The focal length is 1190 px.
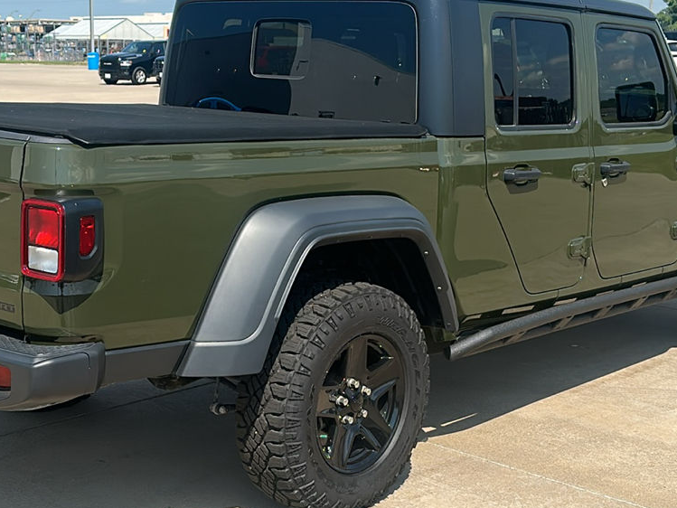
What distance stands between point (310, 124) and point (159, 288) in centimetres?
93

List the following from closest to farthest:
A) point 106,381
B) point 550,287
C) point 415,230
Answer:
point 106,381, point 415,230, point 550,287

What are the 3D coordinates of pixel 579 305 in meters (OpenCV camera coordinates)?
(1.07, 0.23, 5.33)

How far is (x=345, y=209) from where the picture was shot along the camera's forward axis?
401 centimetres

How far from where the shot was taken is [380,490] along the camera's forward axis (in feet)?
14.0

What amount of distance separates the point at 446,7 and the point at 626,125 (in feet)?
4.48

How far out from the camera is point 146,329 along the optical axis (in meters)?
3.60

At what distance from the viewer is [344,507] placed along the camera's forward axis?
13.7 ft

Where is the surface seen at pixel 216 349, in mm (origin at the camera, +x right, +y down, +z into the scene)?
(-385, 300, 3747)

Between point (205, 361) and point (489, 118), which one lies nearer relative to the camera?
point (205, 361)

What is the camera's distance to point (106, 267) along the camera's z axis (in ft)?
11.2

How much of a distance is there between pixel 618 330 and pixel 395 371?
10.9 feet

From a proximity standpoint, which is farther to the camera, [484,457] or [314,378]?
[484,457]

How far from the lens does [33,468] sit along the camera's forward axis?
15.2 ft

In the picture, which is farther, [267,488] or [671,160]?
[671,160]

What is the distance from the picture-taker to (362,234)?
4018 mm

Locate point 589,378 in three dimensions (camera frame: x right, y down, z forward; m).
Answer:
(1.30, 0.64, 6.18)

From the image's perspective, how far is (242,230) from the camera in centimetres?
378

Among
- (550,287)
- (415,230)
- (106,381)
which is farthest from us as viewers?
(550,287)

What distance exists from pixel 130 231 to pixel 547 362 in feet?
11.6

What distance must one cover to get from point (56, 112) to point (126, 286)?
145 centimetres

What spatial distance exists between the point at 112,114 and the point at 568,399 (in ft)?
8.52

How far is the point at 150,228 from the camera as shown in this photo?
3504 mm
